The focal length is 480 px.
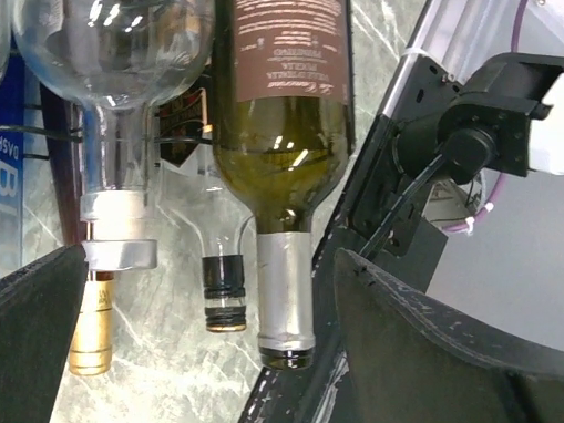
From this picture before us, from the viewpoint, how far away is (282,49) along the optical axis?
22.7 cm

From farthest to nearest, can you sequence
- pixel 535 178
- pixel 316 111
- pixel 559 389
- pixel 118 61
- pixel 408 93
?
1. pixel 535 178
2. pixel 408 93
3. pixel 316 111
4. pixel 118 61
5. pixel 559 389

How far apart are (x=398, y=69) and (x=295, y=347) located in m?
0.352

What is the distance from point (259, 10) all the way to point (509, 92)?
22.4cm

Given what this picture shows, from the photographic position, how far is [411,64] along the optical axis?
0.501 m

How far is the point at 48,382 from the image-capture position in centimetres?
11.4

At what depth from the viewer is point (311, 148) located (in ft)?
0.779

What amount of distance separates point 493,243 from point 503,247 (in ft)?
0.052

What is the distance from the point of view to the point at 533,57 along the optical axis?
0.374m

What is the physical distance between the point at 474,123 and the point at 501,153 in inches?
1.21

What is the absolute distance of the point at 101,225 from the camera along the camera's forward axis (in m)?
0.197

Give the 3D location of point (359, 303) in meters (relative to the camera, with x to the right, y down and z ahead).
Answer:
(0.019, 0.023, 0.122)

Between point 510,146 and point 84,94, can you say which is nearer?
point 84,94

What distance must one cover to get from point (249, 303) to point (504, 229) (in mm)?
309

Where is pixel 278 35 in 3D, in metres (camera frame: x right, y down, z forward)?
(-0.002, -0.084, 0.227)

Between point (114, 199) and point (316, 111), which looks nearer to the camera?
point (114, 199)

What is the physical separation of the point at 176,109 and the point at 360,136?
20.5 cm

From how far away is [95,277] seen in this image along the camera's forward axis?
30.0 centimetres

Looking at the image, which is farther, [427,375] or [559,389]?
[427,375]

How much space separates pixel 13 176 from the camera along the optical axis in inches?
11.04

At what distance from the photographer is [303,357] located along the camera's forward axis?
240 millimetres

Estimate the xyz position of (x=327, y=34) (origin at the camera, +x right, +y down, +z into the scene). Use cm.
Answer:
(2.2, -8.7, 23.6)

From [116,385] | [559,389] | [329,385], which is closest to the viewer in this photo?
[559,389]
